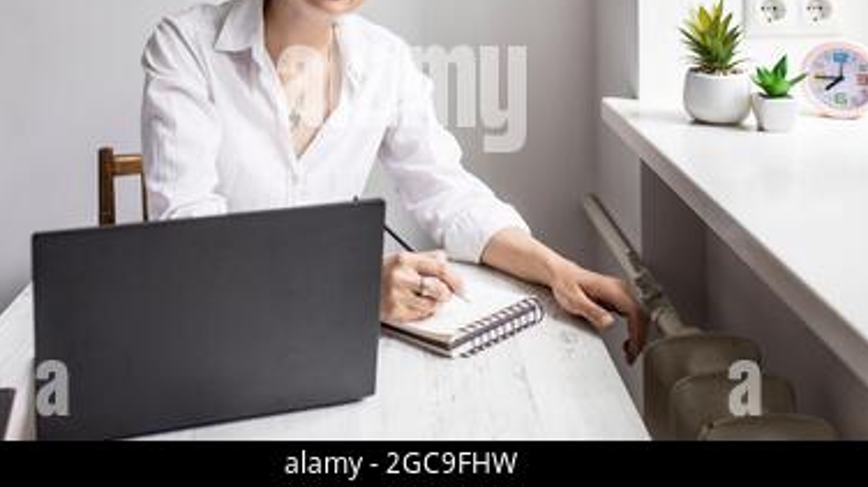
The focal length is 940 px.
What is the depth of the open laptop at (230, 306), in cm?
70.6
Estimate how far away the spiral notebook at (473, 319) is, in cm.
90.5
